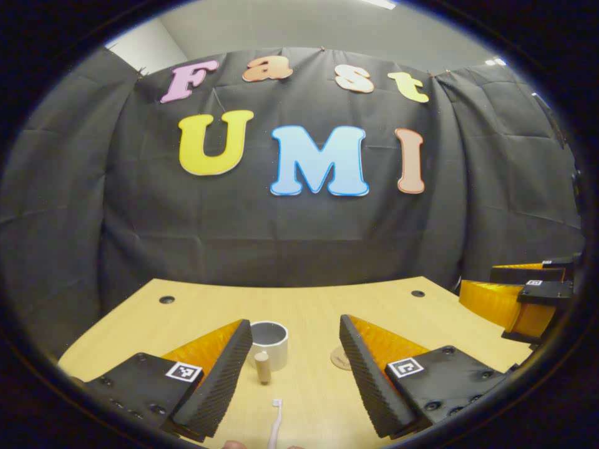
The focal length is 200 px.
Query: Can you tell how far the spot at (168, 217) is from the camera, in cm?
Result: 75.4 cm
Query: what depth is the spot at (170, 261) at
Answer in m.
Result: 0.768 m
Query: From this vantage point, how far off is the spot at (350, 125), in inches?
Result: 31.2 in
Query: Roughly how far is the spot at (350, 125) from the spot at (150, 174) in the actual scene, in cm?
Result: 96.8 cm
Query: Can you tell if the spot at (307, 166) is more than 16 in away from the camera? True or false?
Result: true
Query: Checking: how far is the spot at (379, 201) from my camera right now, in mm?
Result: 818 mm
